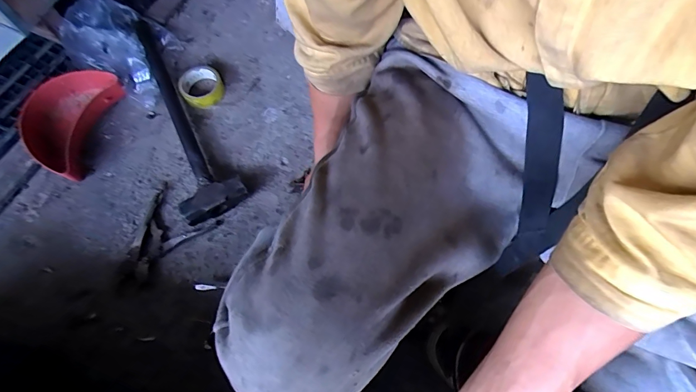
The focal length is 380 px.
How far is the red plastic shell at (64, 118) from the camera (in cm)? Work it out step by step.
Opposite edges: (100, 70), (50, 171)
True span ≈ 23.9 cm
Span in pixels = √((100 - 50)² + (171 - 70)²) = 113 px
Depth = focal length · true span / span in pixels = 380 · 23.9 / 113 = 80.4 cm
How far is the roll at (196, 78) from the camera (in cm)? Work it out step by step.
Opposite edges: (177, 86), (224, 86)
True span ≈ 11.0 cm
Span in pixels = 224 - 177 = 47 px
Depth = focal length · true span / span in pixels = 380 · 11.0 / 47 = 88.9 cm
